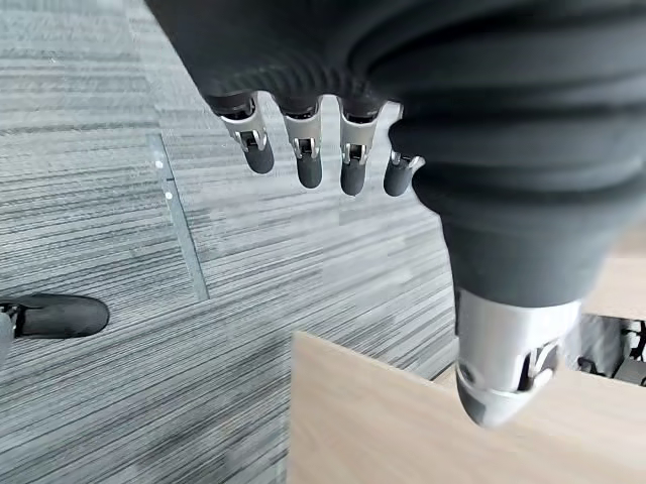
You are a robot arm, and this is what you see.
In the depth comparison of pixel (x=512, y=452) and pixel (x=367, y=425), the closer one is pixel (x=512, y=452).
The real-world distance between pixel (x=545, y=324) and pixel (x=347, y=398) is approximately 49cm.
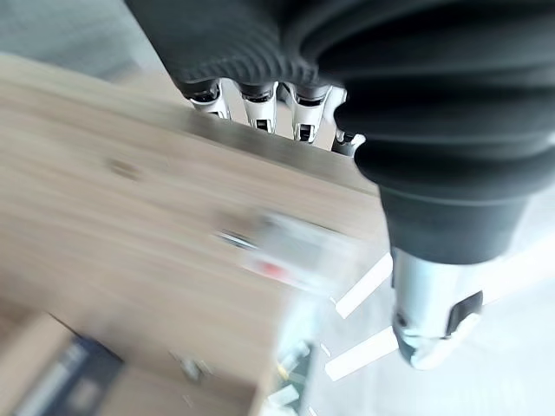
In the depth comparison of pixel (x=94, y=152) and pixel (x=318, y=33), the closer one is pixel (x=318, y=33).
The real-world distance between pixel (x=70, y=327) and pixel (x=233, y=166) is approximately 55cm.
